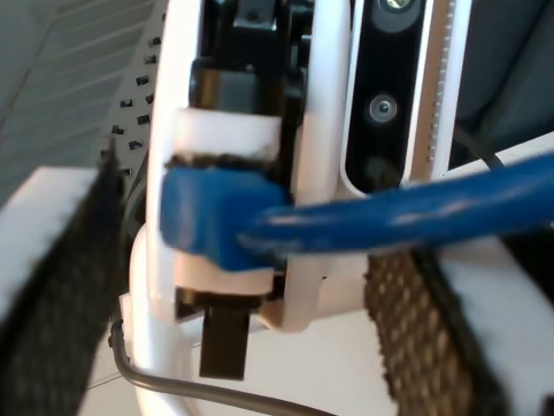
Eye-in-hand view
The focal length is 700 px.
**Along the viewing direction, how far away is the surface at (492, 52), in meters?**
~1.233 m.

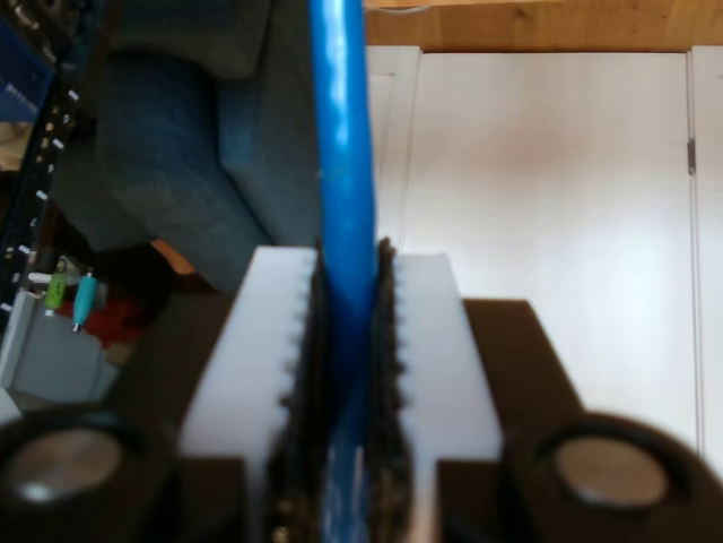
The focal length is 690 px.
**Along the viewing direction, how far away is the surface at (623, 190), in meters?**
~1.762 m.

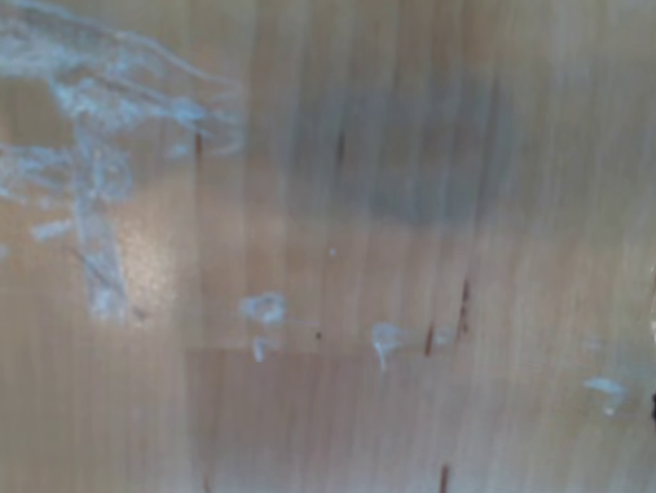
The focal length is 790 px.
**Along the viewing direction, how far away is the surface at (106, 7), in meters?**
~0.099 m.

